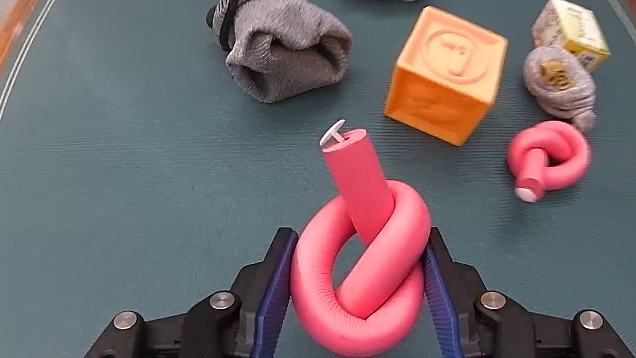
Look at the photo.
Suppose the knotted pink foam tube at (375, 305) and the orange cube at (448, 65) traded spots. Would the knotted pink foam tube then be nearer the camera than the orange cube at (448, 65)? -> no
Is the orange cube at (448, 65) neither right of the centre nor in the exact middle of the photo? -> no
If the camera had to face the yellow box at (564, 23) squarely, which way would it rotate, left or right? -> right
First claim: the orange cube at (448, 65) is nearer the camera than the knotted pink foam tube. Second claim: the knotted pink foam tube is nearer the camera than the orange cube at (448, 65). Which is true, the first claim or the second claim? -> the second claim
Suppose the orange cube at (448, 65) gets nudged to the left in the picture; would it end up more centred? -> yes
